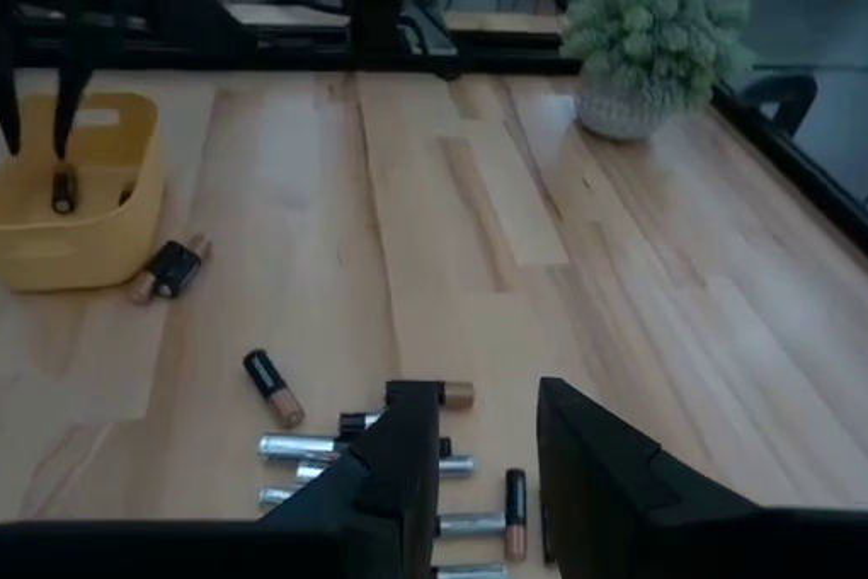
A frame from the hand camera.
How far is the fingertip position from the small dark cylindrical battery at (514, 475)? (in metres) Roughly 0.182 metres
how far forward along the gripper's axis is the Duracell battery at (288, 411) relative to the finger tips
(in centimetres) Roughly 15.5 centimetres
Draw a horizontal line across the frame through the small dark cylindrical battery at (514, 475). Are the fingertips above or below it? Above
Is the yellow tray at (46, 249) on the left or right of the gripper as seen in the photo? Left
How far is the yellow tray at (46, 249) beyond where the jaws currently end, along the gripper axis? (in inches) Roughly 8.0 inches
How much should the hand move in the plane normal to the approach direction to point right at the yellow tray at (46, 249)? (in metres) 0.221 metres to the left, then 0.021 metres down
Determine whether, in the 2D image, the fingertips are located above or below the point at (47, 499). Above
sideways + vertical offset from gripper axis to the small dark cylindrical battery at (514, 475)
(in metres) 0.034 metres to the right, then 0.119 metres down
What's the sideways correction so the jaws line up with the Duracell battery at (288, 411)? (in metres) 0.081 metres to the left
